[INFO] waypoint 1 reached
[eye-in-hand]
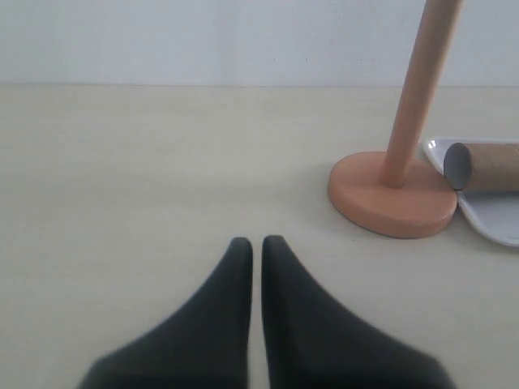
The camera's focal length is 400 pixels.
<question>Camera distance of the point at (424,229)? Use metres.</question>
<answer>Roughly 0.378 meters</answer>
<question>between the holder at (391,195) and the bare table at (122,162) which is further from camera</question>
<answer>The bare table</answer>
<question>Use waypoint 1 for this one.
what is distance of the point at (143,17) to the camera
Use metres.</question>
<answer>Roughly 0.606 meters</answer>
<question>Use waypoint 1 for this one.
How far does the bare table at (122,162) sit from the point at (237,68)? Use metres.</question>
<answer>Roughly 0.277 meters</answer>
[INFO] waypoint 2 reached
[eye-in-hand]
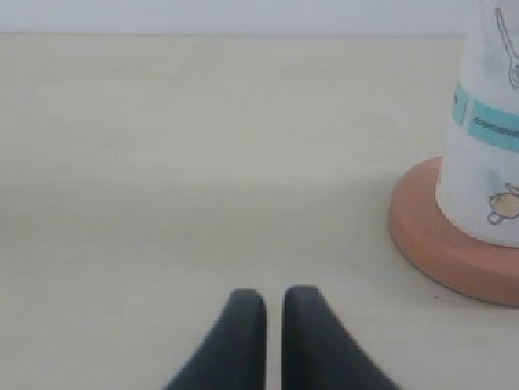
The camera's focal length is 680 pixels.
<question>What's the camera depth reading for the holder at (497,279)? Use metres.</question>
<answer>Roughly 0.375 meters</answer>
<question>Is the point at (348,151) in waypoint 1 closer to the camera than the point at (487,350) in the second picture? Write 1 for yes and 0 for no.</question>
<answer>0</answer>
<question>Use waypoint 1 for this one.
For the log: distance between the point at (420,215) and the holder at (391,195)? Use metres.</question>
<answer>Roughly 0.035 meters</answer>
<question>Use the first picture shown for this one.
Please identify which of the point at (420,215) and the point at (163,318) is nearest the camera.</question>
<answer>The point at (163,318)</answer>
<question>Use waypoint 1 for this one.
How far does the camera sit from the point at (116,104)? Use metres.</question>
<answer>Roughly 0.612 meters</answer>
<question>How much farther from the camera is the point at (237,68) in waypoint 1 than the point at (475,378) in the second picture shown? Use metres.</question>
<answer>0.331 meters</answer>
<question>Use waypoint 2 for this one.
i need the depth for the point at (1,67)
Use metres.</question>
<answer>Roughly 0.613 meters</answer>
